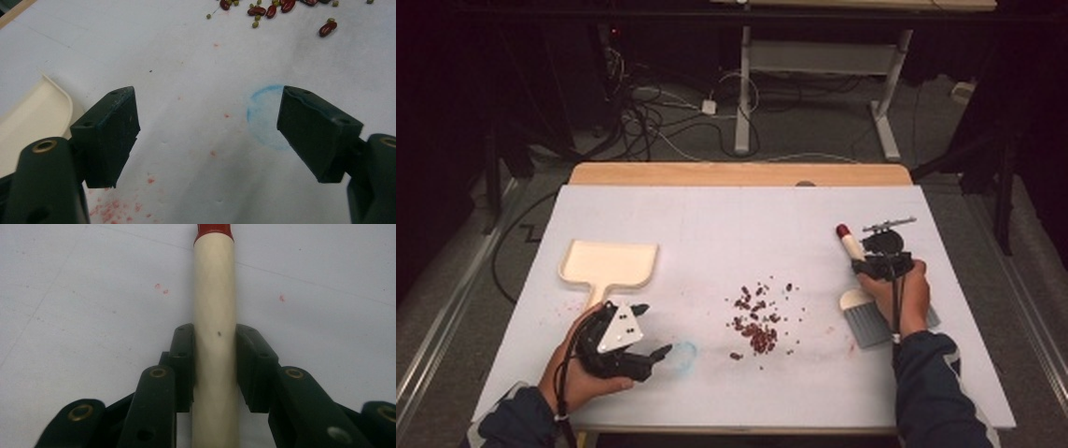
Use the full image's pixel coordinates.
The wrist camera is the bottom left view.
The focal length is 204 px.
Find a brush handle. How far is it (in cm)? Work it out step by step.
Position in the image: (215, 294)
Edges: (195, 336), (234, 336)
Apparent size = 234 − 195 = 39 px
Physical size ≈ 1.7 cm
Depth = focal length × physical size ÷ apparent size = 204 × 1.7 ÷ 39 = 8.9 cm
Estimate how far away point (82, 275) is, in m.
0.12
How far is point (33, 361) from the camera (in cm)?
10.8
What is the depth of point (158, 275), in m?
0.13
